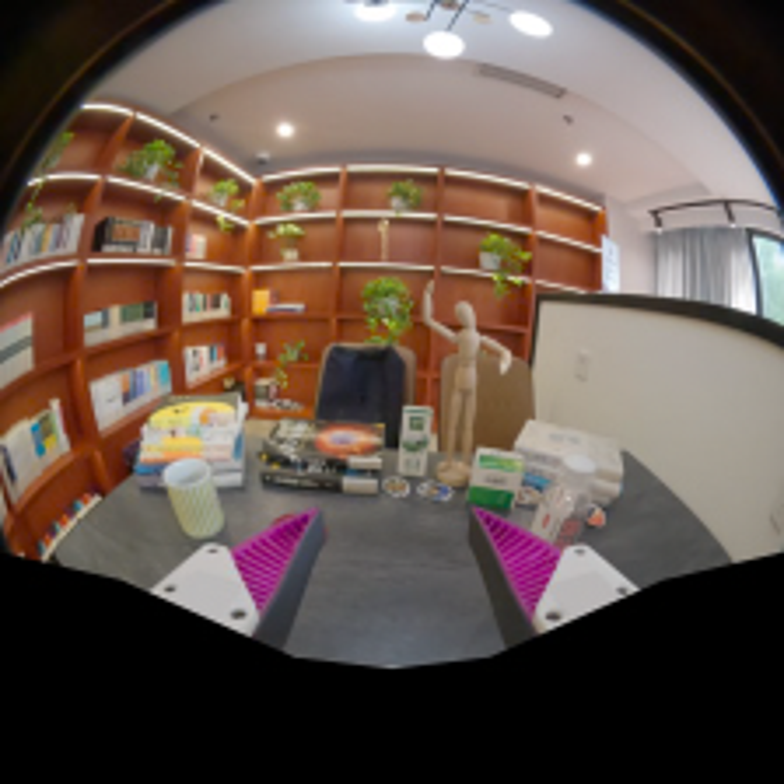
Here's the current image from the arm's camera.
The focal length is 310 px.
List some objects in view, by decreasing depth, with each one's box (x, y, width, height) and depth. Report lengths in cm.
green potted plant: [273, 340, 35, 48], 249.7 cm
green potted plant: [360, 276, 53, 70], 223.4 cm
green potted plant: [270, 224, 34, 38], 217.6 cm
green potted plant: [480, 234, 52, 64], 207.9 cm
green potted plant: [388, 178, 32, 36], 201.9 cm
green potted plant: [276, 182, 46, 32], 201.1 cm
green potted plant: [210, 178, 35, 53], 165.9 cm
black chair: [315, 343, 101, 105], 113.5 cm
book: [262, 420, 123, 49], 57.4 cm
green and white box: [399, 406, 35, 70], 55.5 cm
wooden mannequin: [424, 280, 87, 206], 51.8 cm
green and white box: [469, 448, 56, 63], 46.2 cm
striped cup: [161, 458, 63, 81], 35.4 cm

